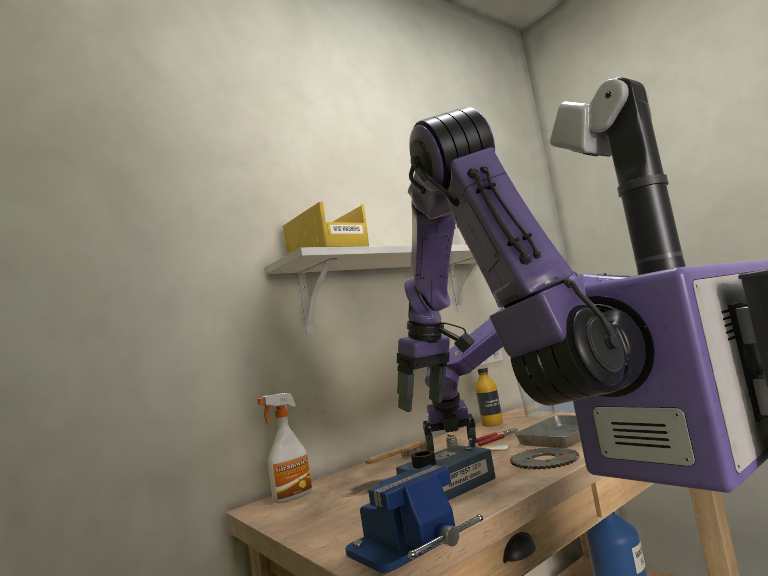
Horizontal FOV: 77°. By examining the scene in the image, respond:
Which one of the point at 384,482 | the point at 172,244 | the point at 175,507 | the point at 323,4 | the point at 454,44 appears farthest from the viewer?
the point at 454,44

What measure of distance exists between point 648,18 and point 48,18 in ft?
7.103

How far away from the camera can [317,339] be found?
1477 millimetres

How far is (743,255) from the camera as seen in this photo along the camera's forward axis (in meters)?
1.814

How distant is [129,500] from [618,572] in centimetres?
151.0

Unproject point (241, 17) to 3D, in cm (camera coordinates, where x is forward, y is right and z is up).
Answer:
(152.1, -45.2, 85.7)

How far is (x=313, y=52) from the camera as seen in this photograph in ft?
5.474

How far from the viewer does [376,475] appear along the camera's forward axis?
1.323 meters

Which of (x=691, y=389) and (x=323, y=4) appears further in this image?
(x=323, y=4)

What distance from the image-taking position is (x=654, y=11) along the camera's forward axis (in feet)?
6.561

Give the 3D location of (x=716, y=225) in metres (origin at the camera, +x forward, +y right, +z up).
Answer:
(1.877, 1.300, 0.244)

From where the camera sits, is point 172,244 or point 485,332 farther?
point 172,244

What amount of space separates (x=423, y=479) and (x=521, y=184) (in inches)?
69.81

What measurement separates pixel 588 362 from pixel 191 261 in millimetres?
1093

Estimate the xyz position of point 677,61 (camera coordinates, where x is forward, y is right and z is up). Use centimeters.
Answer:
(194.5, 118.9, 91.8)

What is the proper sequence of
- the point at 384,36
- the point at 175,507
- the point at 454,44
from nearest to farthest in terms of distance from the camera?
1. the point at 175,507
2. the point at 384,36
3. the point at 454,44

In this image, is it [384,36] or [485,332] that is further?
[384,36]

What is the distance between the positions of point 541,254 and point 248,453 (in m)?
1.047

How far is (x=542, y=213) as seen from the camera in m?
2.332

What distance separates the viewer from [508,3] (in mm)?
2263

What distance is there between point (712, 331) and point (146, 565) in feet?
4.037

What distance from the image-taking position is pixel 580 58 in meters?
2.265

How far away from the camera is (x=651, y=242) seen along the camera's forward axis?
674 mm
